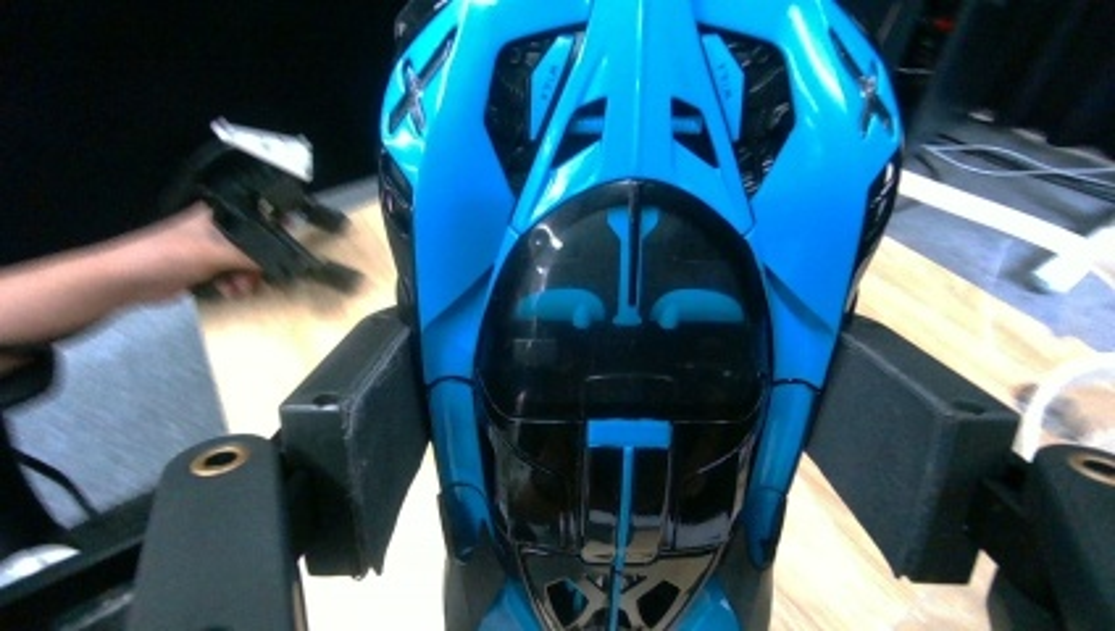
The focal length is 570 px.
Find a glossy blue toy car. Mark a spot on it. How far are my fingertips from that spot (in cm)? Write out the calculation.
Where the fingertips would meet: at (601, 348), depth ≈ 11.2 cm
Glossy blue toy car: at (645, 145), depth ≈ 6.9 cm
Forward = object depth - fingertip depth = 6.9 - 11.2 = -4.3 cm
Right of the fingertips ≈ 0.2 cm
Down from the fingertips ≈ -2.7 cm
Distance = √(forward² + right² + down²) = √((-4.3)² + 0.2² + (-2.7)²) = 5.1 cm
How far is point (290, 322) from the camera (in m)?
0.503
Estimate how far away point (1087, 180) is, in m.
1.679
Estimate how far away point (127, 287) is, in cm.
45.5
